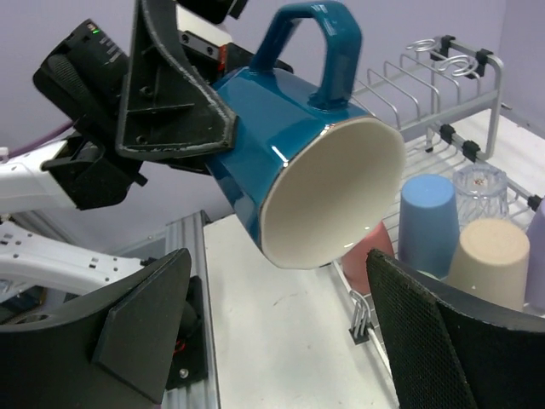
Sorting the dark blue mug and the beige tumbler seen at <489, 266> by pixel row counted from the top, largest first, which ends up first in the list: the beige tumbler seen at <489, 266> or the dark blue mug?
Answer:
the beige tumbler
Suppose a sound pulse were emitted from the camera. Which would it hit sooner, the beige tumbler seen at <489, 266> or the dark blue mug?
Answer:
the dark blue mug
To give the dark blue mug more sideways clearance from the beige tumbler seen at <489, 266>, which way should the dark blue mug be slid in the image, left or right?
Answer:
left
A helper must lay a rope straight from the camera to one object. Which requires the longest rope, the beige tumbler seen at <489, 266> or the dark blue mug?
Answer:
the beige tumbler
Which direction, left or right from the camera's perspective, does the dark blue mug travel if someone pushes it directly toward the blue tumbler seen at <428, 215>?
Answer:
right
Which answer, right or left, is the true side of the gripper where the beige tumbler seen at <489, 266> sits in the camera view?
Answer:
right
